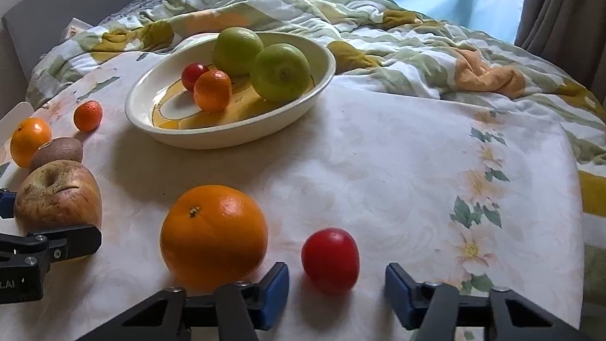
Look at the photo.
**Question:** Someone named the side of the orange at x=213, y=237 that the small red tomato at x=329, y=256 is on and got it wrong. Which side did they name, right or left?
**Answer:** Left.

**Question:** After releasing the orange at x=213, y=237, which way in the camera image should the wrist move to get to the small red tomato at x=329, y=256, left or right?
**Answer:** Right.

